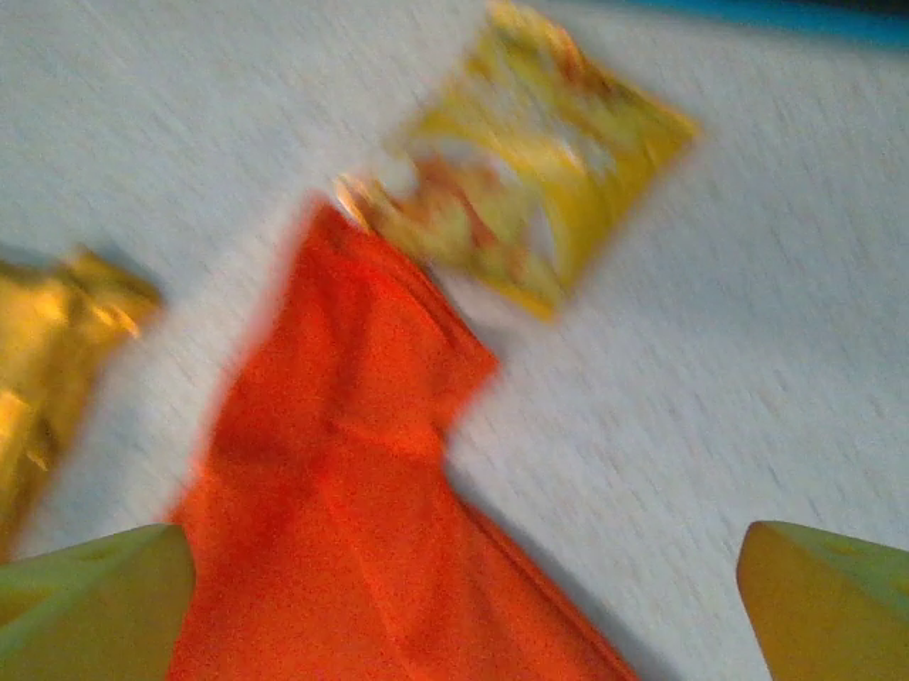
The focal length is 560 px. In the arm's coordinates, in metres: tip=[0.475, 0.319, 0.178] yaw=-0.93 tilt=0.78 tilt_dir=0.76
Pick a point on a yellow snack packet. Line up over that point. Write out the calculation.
Yellow snack packet: at (524, 179)
Where the gripper would land: (506, 536)
Gap right in the picture ~ 0.016 m
Gap up in the picture ~ 0.160 m
Picture right, in the arm's axes = (cos(yaw), sin(yaw)) = (cos(-0.93), sin(-0.93)) = (0.598, -0.802)
Picture up, in the arm's axes = (-sin(yaw), cos(yaw)) = (0.802, 0.598)
Move = gap right * picture right + gap up * picture up = 0.016 * (0.598, -0.802) + 0.160 * (0.802, 0.598) = (0.138, 0.083) m
Goal = tip + move = (0.475, 0.319) + (0.138, 0.083) = (0.613, 0.402) m
Distance to move = sqrt(0.138**2 + 0.083**2) = 0.161 m
Lined up to begin with (within 0.02 m)? 0.161 >= 0.02, so no
